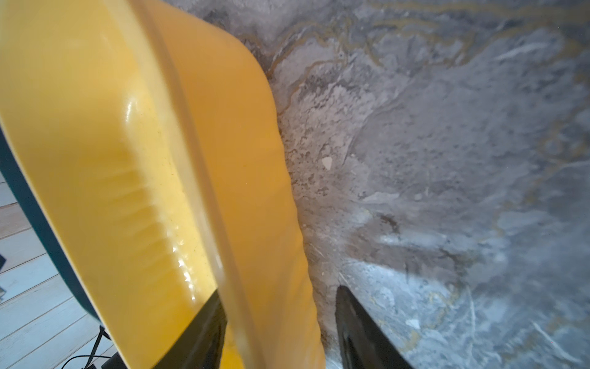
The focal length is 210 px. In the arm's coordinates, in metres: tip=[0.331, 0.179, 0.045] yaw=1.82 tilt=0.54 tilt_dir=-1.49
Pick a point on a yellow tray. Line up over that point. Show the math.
Yellow tray: pixel (138, 114)
Where the gripper would land: (315, 257)
Error right in the image ~ -0.132 m
Error up in the image ~ 0.070 m
Image right, in the arm's axes = (cos(yaw), sin(yaw)) = (cos(1.82), sin(1.82)) = (-0.247, 0.969)
Image up, in the arm's axes = (-sin(yaw), cos(yaw)) = (-0.969, -0.247)
Move = error right * image right + error up * image up = -0.132 * (-0.247, 0.969) + 0.070 * (-0.969, -0.247) = (-0.035, -0.145) m
Goal = tip + move = (0.331, 0.179) + (-0.035, -0.145) = (0.296, 0.034) m
Distance to move = sqrt((-0.035)**2 + (-0.145)**2) = 0.149 m
Lined up to begin with (within 0.02 m)? 0.149 >= 0.02, so no
